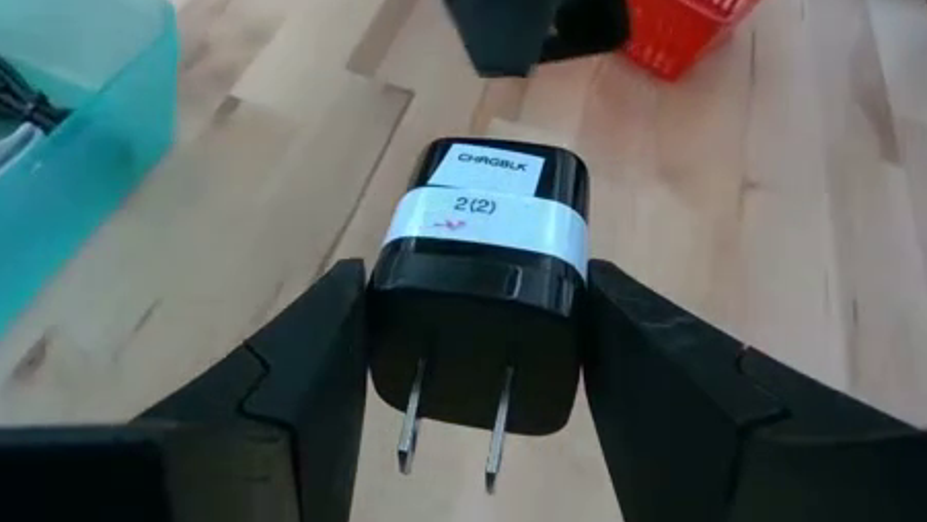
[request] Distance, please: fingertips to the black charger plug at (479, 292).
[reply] 0.020m
